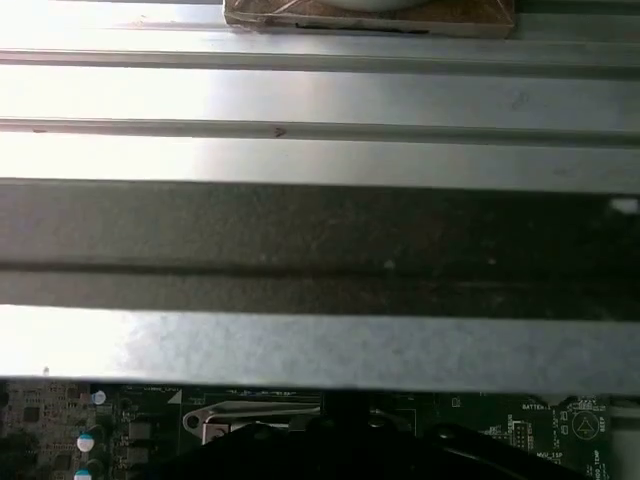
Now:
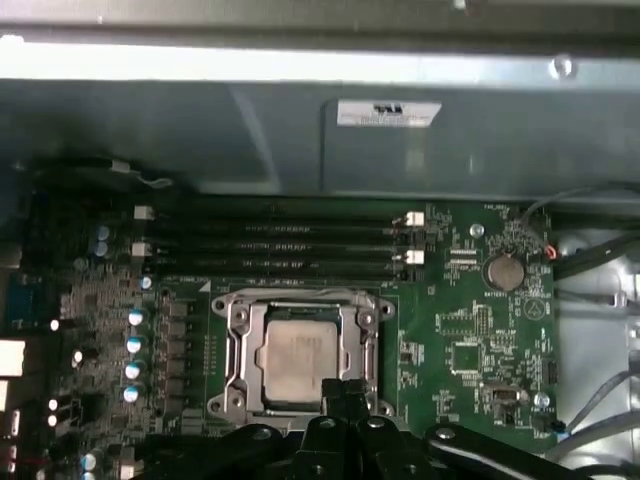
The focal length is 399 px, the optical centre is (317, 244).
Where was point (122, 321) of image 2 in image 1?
[71, 441]
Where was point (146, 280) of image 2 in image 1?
[100, 394]
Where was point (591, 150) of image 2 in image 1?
out of view
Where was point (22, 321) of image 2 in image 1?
out of view
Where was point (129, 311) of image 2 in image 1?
[80, 430]
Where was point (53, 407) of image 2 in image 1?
out of view
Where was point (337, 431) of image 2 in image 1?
on the gripper
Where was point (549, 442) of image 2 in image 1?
out of view
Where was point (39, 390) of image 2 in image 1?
out of view
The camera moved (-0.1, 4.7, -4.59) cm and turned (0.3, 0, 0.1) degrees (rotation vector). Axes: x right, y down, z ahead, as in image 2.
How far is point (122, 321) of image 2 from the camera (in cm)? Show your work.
In image 1: (71, 441)
Lens distortion: small
Corrected for the turn = (71, 441) rotated by (-0.3, 0, -0.1) degrees = (71, 444)
Disparity in y = 444 - 321 = 123 px
Pixels from centre = 444 - 244 = 200 px
Depth = (focal length * move down - pixels from centre * move ahead) / disparity = (399 * 4.7 - 200 * (-4.59)) / 123 = (1875.3 - (-918)) / 123 = 2793.3 / 123 = 22.7 cm
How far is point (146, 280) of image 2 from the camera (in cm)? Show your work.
In image 1: (100, 394)
Lens distortion: small
Corrected for the turn = (100, 394) rotated by (-0.3, 0, -0.1) degrees = (100, 397)
Disparity in y = 397 - 280 = 117 px
Pixels from centre = 397 - 244 = 153 px
Depth = (focal length * move down - pixels from centre * move ahead) / disparity = (399 * 4.7 - 153 * (-4.59)) / 117 = (1875.3 - (-702.27)) / 117 = 2577.57 / 117 = 22.0 cm
